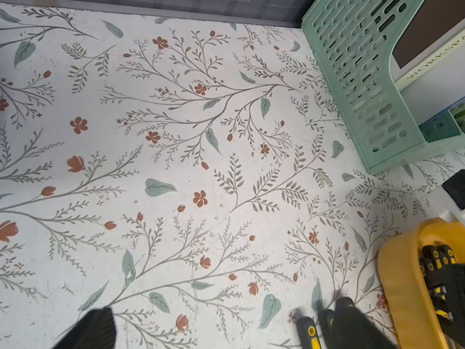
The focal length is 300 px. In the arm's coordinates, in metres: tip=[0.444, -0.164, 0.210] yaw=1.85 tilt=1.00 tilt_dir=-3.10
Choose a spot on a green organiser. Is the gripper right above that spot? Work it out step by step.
Green organiser: at (357, 19)
Going straight down, the gripper lands at: (143, 323)
Gap right in the picture: about 0.225 m
Gap up in the picture: about 0.329 m
Picture right, in the arm's axes = (cos(yaw), sin(yaw)) = (cos(1.85), sin(1.85)) = (-0.276, 0.961)
Picture up, in the arm's axes = (-sin(yaw), cos(yaw)) = (-0.961, -0.276)
Move = gap right * picture right + gap up * picture up = 0.225 * (-0.276, 0.961) + 0.329 * (-0.961, -0.276) = (-0.378, 0.125) m
New position = tip + move = (0.444, -0.164) + (-0.378, 0.125) = (0.066, -0.039) m
Length of the move = sqrt((-0.378)^2 + 0.125^2) = 0.398 m
Lined up (within 0.02 m)? 0.398 >= 0.02, so no
